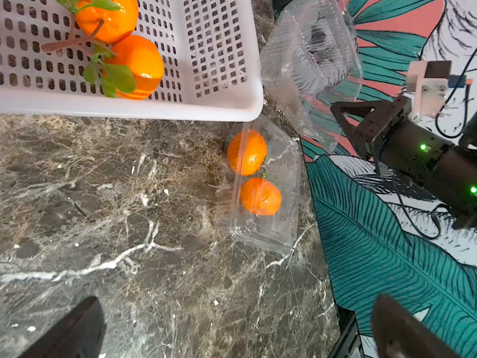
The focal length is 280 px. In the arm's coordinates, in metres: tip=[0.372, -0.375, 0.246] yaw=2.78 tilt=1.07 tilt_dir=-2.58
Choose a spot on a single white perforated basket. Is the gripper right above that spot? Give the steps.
Single white perforated basket: pixel (19, 95)
Spot straight below the gripper: (43, 272)
Offset right in the picture ≈ -0.056 m
Offset up in the picture ≈ 0.097 m
Picture right, in the arm's axes = (cos(yaw), sin(yaw)) = (cos(2.78), sin(2.78)) = (-0.935, 0.354)
Picture up, in the arm's axes = (-sin(yaw), cos(yaw)) = (-0.354, -0.935)
Move = offset right × picture right + offset up × picture up = -0.056 × (-0.935, 0.354) + 0.097 × (-0.354, -0.935) = (0.018, -0.111) m
Goal = tip + move = (0.372, -0.375) + (0.018, -0.111) = (0.390, -0.486) m
Length of the move = √(0.018² + (-0.111)²) = 0.112 m
Lined up (within 0.02 m)? 0.112 ≥ 0.02, so no
